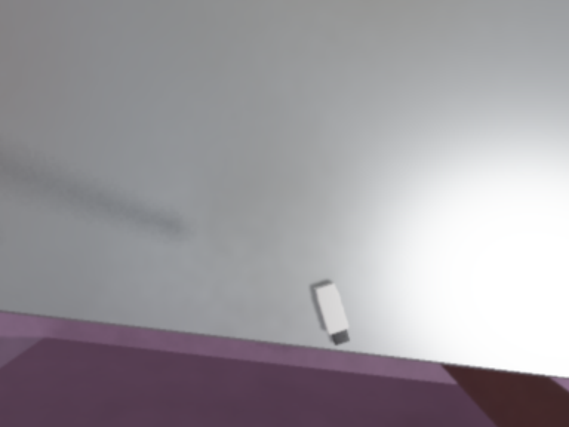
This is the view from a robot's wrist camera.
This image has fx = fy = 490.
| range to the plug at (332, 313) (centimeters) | 25 |
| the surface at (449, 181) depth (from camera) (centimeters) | 25 |
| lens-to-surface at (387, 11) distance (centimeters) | 25 |
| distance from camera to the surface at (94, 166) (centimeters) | 25 |
